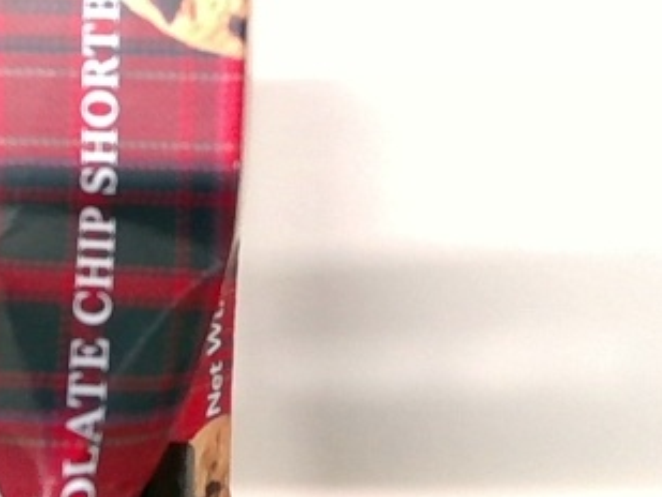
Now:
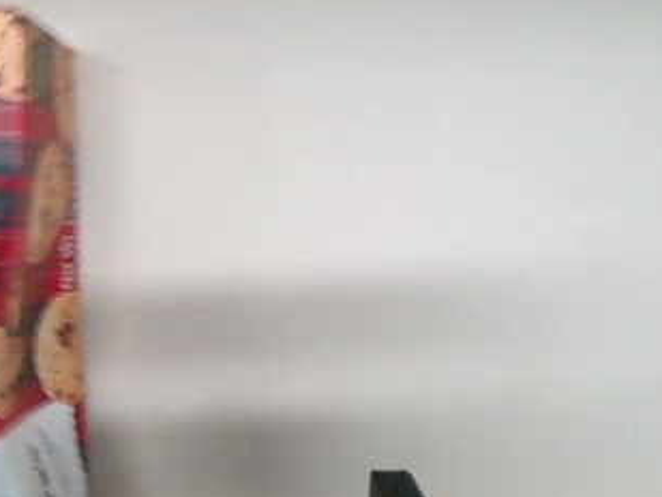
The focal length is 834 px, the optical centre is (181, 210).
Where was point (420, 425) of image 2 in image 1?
[297, 293]
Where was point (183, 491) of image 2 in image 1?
hidden
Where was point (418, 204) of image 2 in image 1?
[291, 82]
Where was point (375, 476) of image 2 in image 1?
on the gripper
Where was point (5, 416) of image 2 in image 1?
moved
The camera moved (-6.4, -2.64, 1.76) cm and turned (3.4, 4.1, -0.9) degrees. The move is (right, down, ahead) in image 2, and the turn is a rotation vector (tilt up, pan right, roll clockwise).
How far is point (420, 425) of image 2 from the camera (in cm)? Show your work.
In image 1: (297, 293)
Lens distortion: small
With the camera's turn undone = (297, 293) rotated by (-3.4, -4.1, 0.9) degrees = (236, 344)
Parallax in x = 236 − 420 = -184 px
Pixels from centre = 236 − 181 = 55 px
Depth = (focal length × move right − pixels from centre × move ahead) / parallax = (834 × (-6.4) − 55 × 1.76) / (-184) = (-5337.6 − 96.8) / (-184) = -5434.4 / (-184) = 29.5 cm
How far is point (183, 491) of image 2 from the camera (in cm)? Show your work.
In image 1: hidden, so can't triangulate
Depth ≈ 29.8 cm
